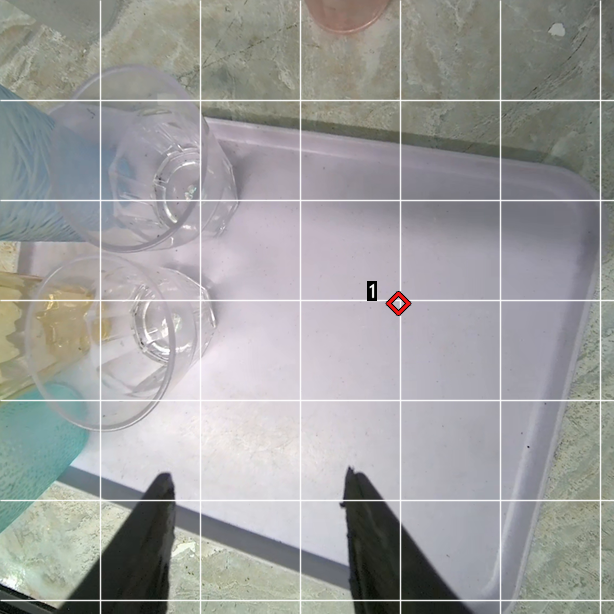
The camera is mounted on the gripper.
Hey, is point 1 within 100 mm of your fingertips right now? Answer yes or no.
No.

